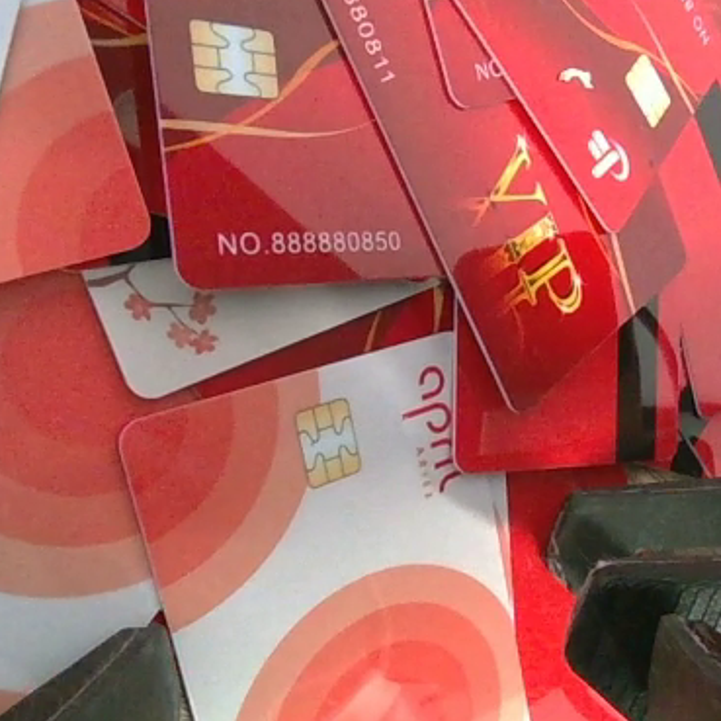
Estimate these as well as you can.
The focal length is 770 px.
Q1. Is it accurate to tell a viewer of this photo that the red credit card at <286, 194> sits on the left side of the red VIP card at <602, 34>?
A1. yes

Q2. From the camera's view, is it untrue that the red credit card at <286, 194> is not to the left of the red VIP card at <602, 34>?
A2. yes

